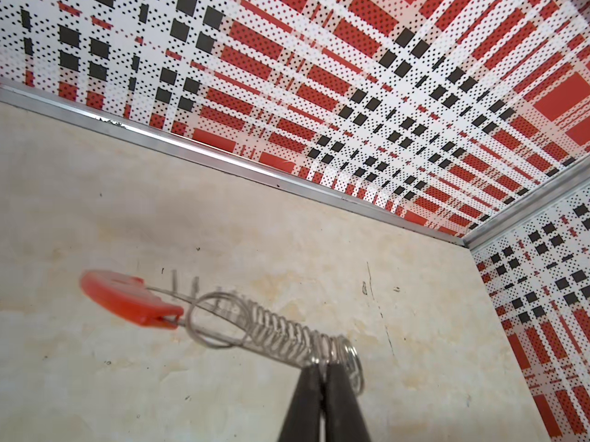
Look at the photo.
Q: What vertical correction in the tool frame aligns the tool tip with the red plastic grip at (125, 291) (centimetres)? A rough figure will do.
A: 13 centimeters down.
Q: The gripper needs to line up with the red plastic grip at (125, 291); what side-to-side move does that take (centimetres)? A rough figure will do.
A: 20 centimeters to the left.
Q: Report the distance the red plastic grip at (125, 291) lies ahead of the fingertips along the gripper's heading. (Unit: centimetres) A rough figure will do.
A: 19 centimeters.
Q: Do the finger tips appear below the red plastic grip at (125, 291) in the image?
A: Yes.
